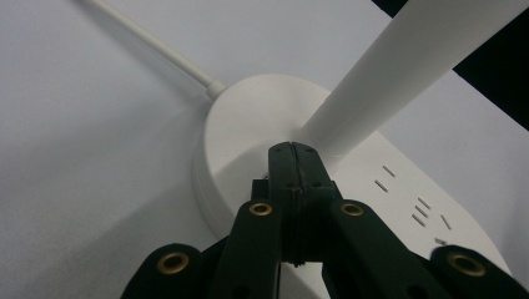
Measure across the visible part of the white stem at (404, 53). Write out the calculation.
Actual size: about 2.0 cm
Edge pixels: (385, 30), (429, 84)
Size in pixels = sqrt((429 - 385)^2 + (84 - 30)^2) = 70 px
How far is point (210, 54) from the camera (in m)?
0.183
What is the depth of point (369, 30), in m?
0.293
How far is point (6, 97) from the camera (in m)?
0.120
